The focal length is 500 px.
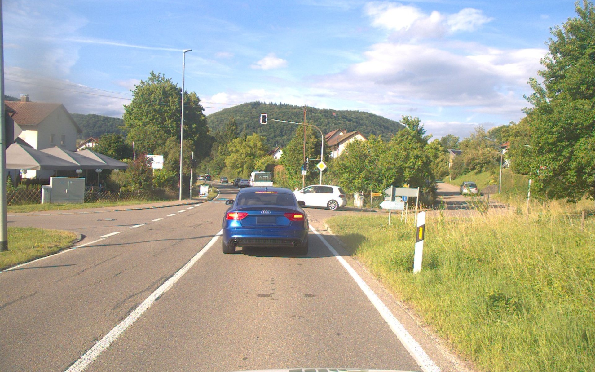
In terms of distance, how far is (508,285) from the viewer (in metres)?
6.76

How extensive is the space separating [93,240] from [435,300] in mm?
10487

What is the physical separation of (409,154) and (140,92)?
178 ft

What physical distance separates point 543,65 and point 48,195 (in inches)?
1050

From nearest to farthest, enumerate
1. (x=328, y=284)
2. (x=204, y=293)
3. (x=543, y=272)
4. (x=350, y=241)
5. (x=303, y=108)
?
(x=543, y=272) < (x=204, y=293) < (x=328, y=284) < (x=350, y=241) < (x=303, y=108)

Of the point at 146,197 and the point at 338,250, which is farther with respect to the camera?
the point at 146,197

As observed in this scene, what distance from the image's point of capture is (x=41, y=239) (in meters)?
13.5

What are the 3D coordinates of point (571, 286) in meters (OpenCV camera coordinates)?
(3.52, 1.29, 6.54)

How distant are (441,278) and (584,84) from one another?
45.1 feet

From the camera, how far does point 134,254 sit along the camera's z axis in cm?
1045

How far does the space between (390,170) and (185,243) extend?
81.6 ft

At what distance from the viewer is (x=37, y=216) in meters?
25.1

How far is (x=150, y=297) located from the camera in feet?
21.8

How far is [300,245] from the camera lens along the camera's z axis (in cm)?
1013

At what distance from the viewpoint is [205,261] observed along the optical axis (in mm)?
9553

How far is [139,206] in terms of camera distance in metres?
29.5

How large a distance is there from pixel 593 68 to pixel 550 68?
68.9 inches

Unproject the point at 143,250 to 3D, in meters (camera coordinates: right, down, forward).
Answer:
(-3.61, 1.45, 11.33)

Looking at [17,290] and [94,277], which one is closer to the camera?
[17,290]

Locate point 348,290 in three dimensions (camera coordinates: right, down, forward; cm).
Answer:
(66, 147, 716)

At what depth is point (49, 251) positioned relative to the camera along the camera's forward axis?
35.3 feet

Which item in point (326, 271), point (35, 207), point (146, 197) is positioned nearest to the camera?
point (326, 271)

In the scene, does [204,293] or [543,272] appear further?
[204,293]
